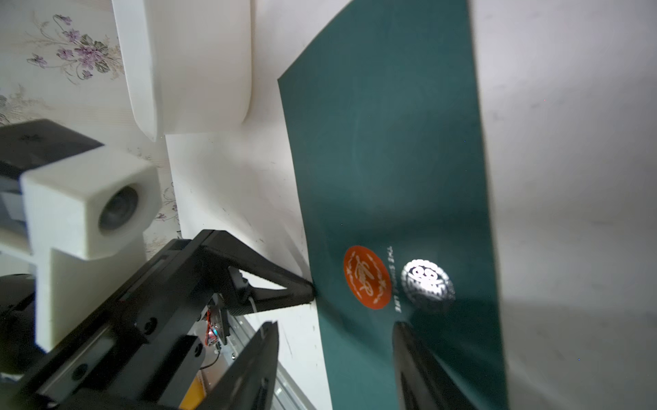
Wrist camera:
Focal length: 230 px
What's the camera's distance to the orange seal located at (368, 277)? Round it. Use a full sentence.
Answer: The distance from the camera to the orange seal located at (368, 277) is 12 cm.
How far is it from the spot at (533, 222) over to the orange seal located at (368, 277)? Round it. Use a full sentence.
Answer: The spot at (533, 222) and the orange seal located at (368, 277) sit about 7 cm from each other.
Which one's further back, the spot at (253, 358) or the spot at (220, 231)? Use a full sentence.
Answer: Between the spot at (253, 358) and the spot at (220, 231), the object deeper in the scene is the spot at (220, 231).
